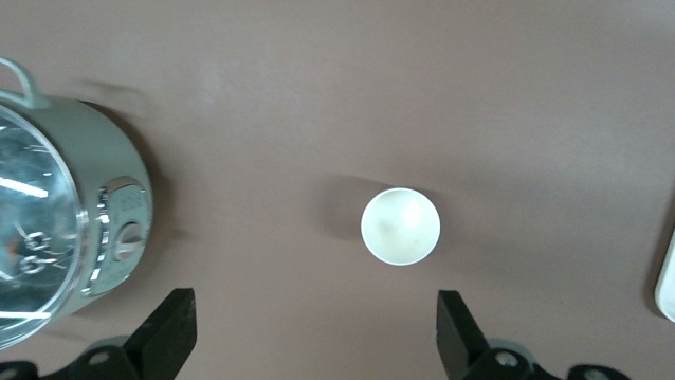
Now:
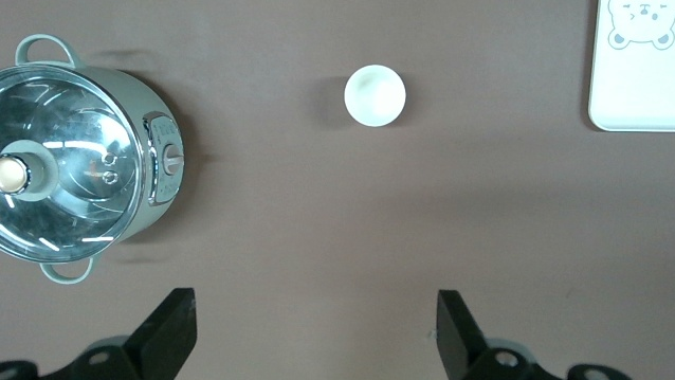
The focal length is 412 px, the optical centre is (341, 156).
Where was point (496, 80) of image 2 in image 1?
[549, 227]
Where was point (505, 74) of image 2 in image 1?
[561, 221]
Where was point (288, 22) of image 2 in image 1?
[314, 98]
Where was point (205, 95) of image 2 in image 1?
[195, 160]
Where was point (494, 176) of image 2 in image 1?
[521, 339]
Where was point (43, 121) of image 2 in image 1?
out of view
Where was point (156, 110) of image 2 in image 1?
[124, 175]
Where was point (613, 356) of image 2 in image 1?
out of view
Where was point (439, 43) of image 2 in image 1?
[490, 167]
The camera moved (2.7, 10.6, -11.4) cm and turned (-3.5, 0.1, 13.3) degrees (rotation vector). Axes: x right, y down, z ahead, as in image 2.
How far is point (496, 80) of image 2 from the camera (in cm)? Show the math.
Match in image 1: (549, 227)
Lens distortion: small
With the camera's turn undone = (549, 227) rotated by (3.5, -0.1, -13.3) degrees = (555, 152)
Disparity in y = 152 − 80 = 72 px
Pixels from centre = 152 − 156 = -4 px
Depth = (focal length × move down − pixels from centre × move ahead) ÷ disparity = (412 × 10.6 − (-4) × (-11.4)) ÷ 72 = (4367.2 − 45.6) ÷ 72 = 4321.6 ÷ 72 = 60.0 cm
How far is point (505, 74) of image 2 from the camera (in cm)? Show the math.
Match in image 1: (561, 221)
Lens distortion: small
With the camera's turn undone = (561, 221) rotated by (3.5, -0.1, -13.3) degrees = (565, 144)
Disparity in y = 144 − 74 = 70 px
Pixels from centre = 144 − 156 = -12 px
Depth = (focal length × move down − pixels from centre × move ahead) ÷ disparity = (412 × 10.6 − (-12) × (-11.4)) ÷ 70 = (4367.2 − 136.8) ÷ 70 = 4230.4 ÷ 70 = 60.4 cm
